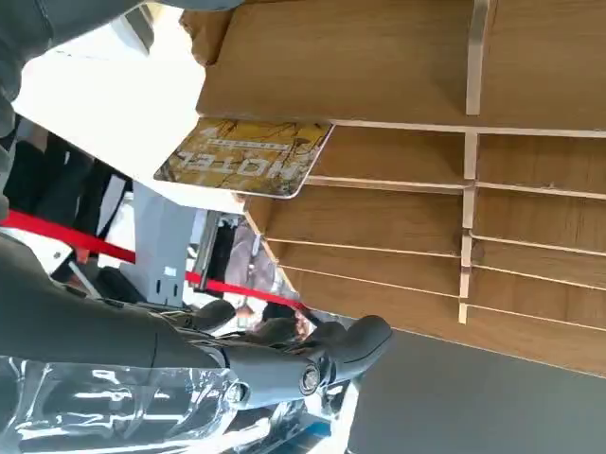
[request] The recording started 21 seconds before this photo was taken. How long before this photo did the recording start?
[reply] 21 seconds
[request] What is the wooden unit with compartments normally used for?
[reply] Storing or displaying things
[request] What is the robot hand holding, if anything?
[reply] Nothing visible
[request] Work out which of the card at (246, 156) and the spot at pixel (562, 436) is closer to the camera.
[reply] the card at (246, 156)
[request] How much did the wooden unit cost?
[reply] Can't tell from the photo
